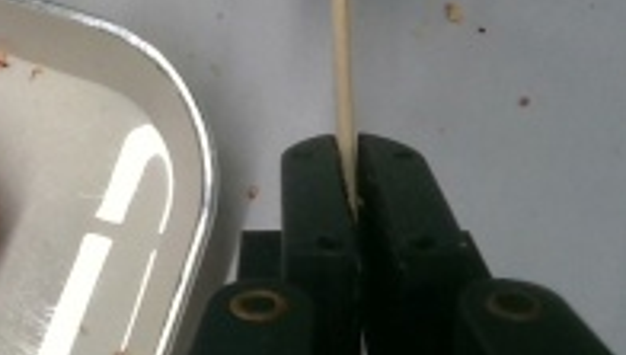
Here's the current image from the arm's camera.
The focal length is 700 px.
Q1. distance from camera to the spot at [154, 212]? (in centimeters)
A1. 13.1 centimeters

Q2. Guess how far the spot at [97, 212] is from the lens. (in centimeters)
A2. 13.0 centimeters

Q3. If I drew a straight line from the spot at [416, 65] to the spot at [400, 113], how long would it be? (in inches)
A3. 0.4 inches

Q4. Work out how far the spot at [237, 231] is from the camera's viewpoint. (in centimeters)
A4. 13.5 centimeters

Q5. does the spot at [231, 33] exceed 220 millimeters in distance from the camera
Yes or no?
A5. no

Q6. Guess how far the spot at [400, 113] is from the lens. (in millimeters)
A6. 140 millimeters

